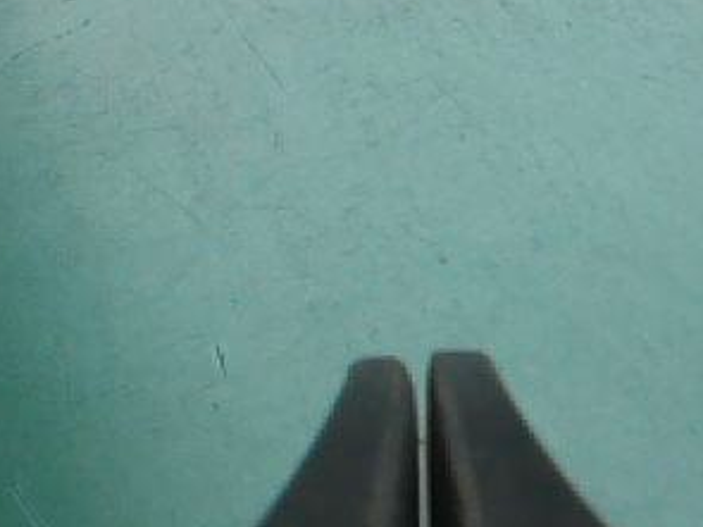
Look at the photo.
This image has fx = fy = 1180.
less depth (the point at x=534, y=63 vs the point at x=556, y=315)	The point at x=556, y=315.
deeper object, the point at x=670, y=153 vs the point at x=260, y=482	The point at x=670, y=153.
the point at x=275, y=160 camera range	334 mm.
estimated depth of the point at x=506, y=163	330 mm.
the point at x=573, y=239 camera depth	316 mm.
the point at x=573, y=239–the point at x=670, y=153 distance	42 mm.
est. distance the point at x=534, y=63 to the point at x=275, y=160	85 mm.
